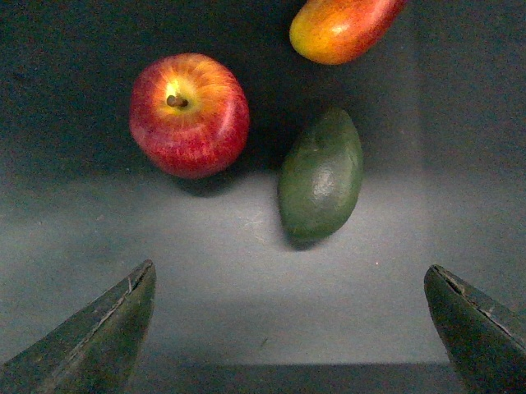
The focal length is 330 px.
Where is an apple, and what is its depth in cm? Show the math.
Position in the image: (190, 115)
Edges: (189, 53), (189, 178)
Apparent size = 178 - 53 = 125 px
Real size ~ 7.7 cm
Depth = focal length * real size / apparent size = 330 * 7.7 / 125 = 20.3 cm
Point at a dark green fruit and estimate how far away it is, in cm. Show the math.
Position in the image: (320, 176)
Edges: (281, 169), (360, 185)
Apparent size = sqrt((360 - 281)**2 + (185 - 169)**2) = 81 px
Real size ~ 5.2 cm
Depth = focal length * real size / apparent size = 330 * 5.2 / 81 = 21.2 cm
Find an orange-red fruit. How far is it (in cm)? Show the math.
Position in the image: (345, 28)
Edges: (289, 32), (385, 32)
Apparent size = 385 - 289 = 96 px
Real size ~ 7.0 cm
Depth = focal length * real size / apparent size = 330 * 7.0 / 96 = 24.1 cm
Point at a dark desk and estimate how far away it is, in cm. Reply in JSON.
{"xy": [231, 304], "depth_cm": 24.2}
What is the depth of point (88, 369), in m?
0.07
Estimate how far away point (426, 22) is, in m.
0.27
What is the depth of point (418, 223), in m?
0.25
